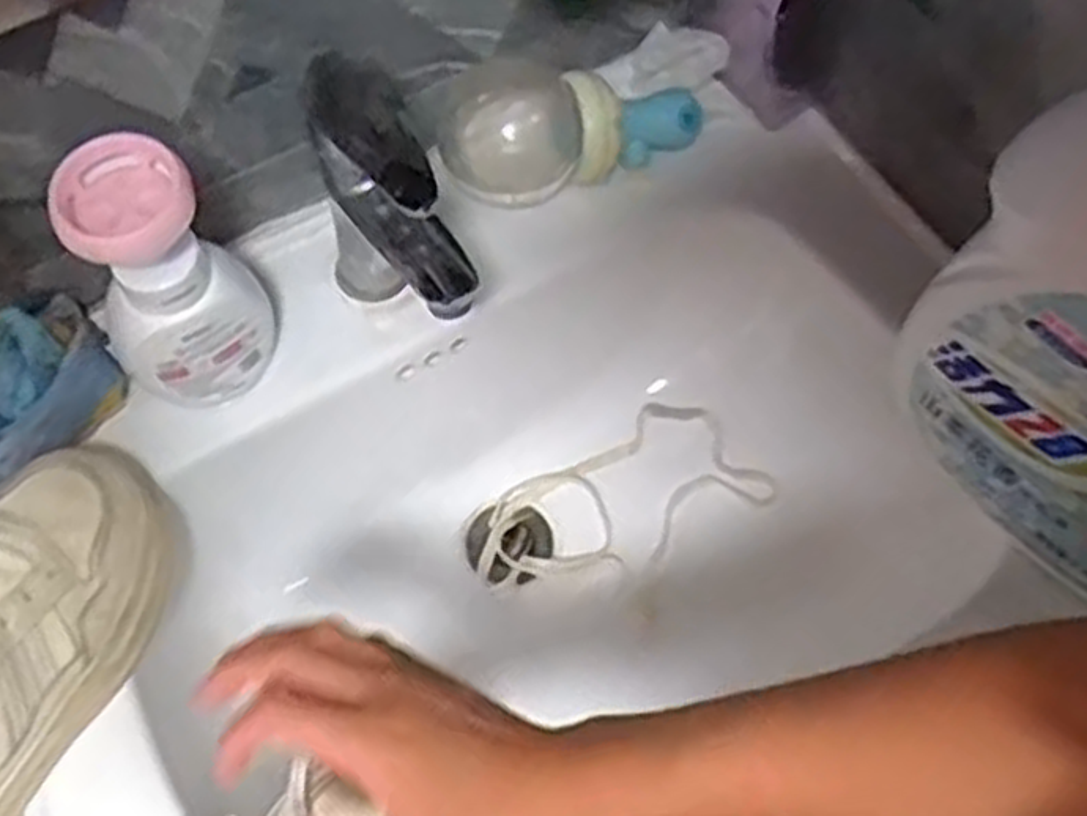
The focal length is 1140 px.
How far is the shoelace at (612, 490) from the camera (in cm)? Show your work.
Opposite edges: (477, 576), (722, 434)
Actual size ~ 19.1 cm
Size in pixels = sqrt((722 - 477)**2 + (576 - 434)**2) = 283 px
Distance = focal length * actual size / size in pixels = 1140 * 19.1 / 283 = 76.9 cm
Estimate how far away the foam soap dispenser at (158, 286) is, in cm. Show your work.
Opposite edges: (77, 145), (236, 395)
Actual size ~ 15.3 cm
Size in pixels = sqrt((236 - 77)**2 + (395 - 145)**2) = 296 px
Distance = focal length * actual size / size in pixels = 1140 * 15.3 / 296 = 58.9 cm
